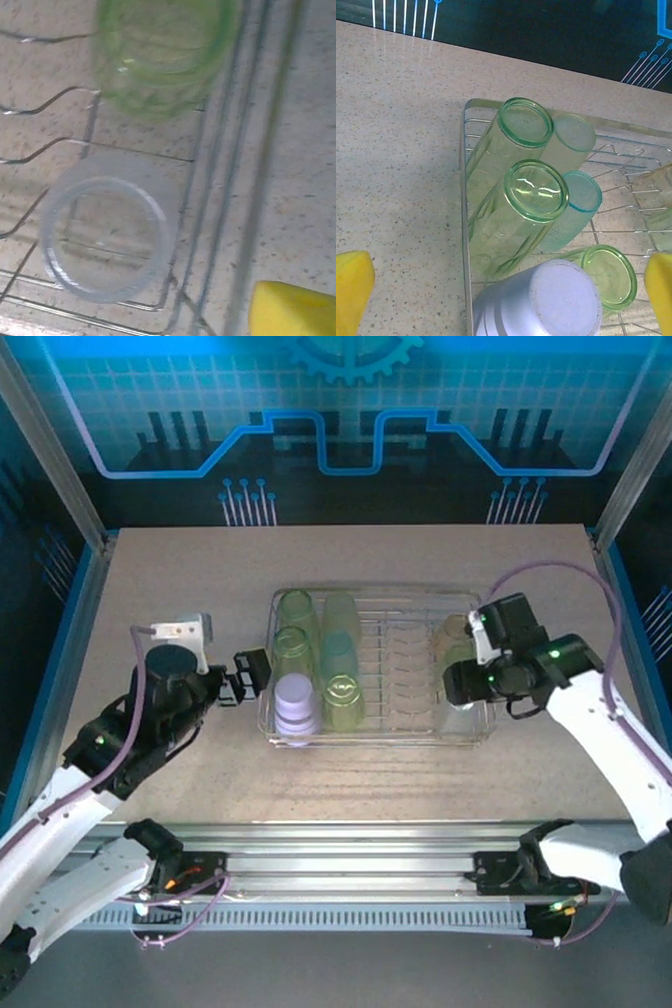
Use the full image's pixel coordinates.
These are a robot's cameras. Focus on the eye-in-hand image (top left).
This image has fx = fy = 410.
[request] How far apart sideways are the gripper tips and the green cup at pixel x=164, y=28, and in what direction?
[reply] right 20 mm
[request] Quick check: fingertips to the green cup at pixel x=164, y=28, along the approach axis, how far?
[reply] 96 mm
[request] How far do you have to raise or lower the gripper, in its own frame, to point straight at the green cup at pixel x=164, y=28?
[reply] up 46 mm
